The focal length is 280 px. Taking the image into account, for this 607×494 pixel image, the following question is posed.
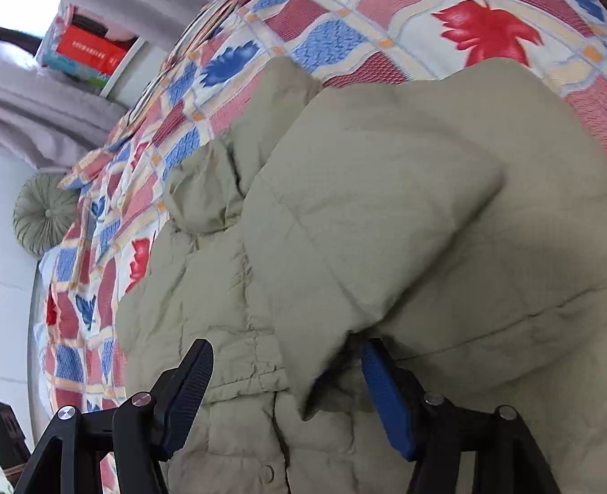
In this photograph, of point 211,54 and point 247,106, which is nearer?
point 247,106

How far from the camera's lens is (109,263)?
1.626 feet

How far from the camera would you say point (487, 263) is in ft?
0.360

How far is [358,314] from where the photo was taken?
0.113 meters

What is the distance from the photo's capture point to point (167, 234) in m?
0.324

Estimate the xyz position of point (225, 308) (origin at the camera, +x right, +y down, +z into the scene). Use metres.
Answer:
(-0.063, 0.050, 0.215)

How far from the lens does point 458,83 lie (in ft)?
0.512

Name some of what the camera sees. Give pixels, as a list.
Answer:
- folded sleeve (384, 219)

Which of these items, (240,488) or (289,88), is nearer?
(240,488)

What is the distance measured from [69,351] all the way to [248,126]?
74.7cm

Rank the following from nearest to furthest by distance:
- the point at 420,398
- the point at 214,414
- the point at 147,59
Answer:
the point at 420,398 → the point at 214,414 → the point at 147,59

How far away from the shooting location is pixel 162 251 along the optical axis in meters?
0.320

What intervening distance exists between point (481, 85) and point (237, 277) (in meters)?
0.238

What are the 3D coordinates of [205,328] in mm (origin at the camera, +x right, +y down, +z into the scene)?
(-86, 70, 225)

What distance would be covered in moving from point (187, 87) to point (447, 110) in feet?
1.769

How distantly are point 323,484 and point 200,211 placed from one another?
265 mm

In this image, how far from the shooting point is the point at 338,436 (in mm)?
138

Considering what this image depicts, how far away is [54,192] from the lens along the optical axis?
2.427ft
